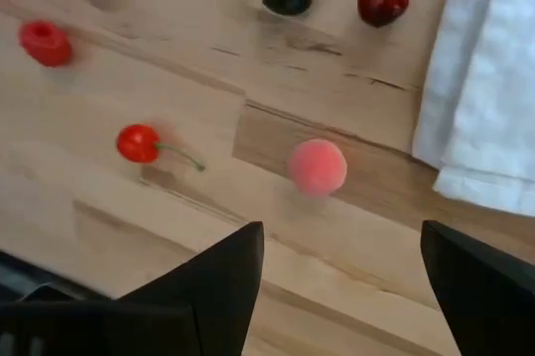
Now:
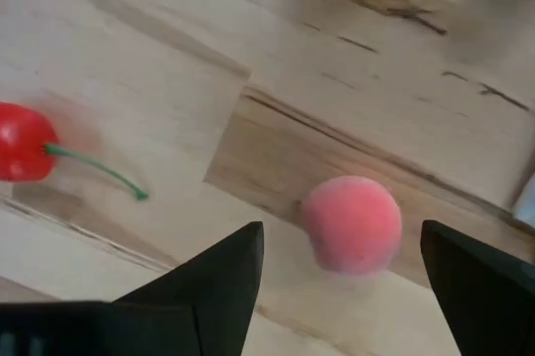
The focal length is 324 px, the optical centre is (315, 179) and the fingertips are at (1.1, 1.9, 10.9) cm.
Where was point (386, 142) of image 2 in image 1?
[324, 119]
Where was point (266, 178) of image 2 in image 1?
[265, 150]
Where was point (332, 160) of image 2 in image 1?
[298, 134]
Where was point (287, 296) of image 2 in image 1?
[289, 225]
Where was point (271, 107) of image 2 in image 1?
[260, 109]
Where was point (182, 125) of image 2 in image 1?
[216, 126]
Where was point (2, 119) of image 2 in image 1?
[135, 132]
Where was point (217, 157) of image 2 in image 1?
[237, 141]
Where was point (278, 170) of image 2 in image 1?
[270, 144]
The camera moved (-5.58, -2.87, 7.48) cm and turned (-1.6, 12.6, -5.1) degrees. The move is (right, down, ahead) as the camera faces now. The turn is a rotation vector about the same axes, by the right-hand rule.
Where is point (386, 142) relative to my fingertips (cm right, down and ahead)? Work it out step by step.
Same point in image 1: (324, 119)
Lens distortion: small
With the camera's turn undone = (324, 119) rotated by (1.6, -12.6, 5.1) degrees = (258, 106)
Shift in x = 258 - 386 = -128 px
Pixels from centre = 258 - 315 = -57 px
Depth = (focal length × move right - pixels from centre × move ahead) / shift = (324 × (-5.58) - (-57) × 7.48) / (-128) = (-1807.92 - (-426.36)) / (-128) = -1381.56 / (-128) = 10.8 cm
Right of the camera = (x - centre x) × depth / focal length = (386 - 315) × 10.8 / 324 = 2.4 cm
Down from the camera = (y - centre y) × depth / focal length = (142 - 179) × 10.8 / 324 = -1.2 cm
From the fingertips = (right, down, depth) - fingertips = (2.4, -1.2, 10.8) - (1.1, 1.9, 10.9) = (1.3, -3.1, -0.1) cm
Is that point where the fingertips would close? no
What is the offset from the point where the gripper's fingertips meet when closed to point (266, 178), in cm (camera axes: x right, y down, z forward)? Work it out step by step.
Same point in image 1: (265, 150)
Lens distortion: small
With the camera's turn undone = (265, 150) rotated by (1.6, -12.6, 5.1) degrees = (191, 131)
Shift in x = 191 - 266 = -75 px
Pixels from centre = 191 - 315 = -124 px
Depth = (focal length × move right - pixels from centre × move ahead) / shift = (324 × (-5.58) - (-124) × 7.48) / (-75) = (-1807.92 - (-927.52)) / (-75) = -880.4 / (-75) = 11.7 cm
Right of the camera = (x - centre x) × depth / focal length = (266 - 315) × 11.7 / 324 = -1.8 cm
Down from the camera = (y - centre y) × depth / focal length = (178 - 179) × 11.7 / 324 = 0.0 cm
From the fingertips = (right, down, depth) - fingertips = (-1.8, 0.0, 11.7) - (1.1, 1.9, 10.9) = (-2.9, -1.9, 0.8) cm
Is that point where the fingertips would close? maybe
